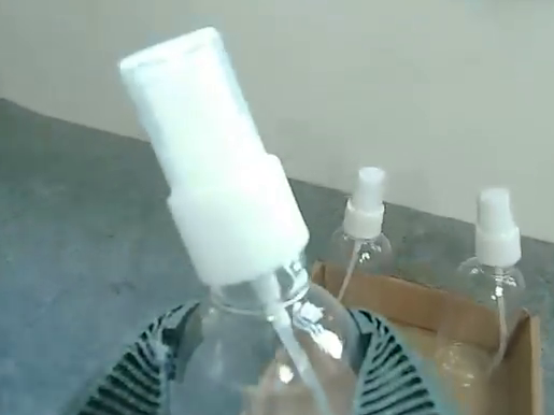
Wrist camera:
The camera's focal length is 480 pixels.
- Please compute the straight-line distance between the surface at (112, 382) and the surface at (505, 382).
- about 30.1 cm
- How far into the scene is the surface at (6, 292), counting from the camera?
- about 39.6 cm
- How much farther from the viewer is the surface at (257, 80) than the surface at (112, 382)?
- about 38.8 cm
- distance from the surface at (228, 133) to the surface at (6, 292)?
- about 37.6 cm
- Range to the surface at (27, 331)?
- about 36.4 cm
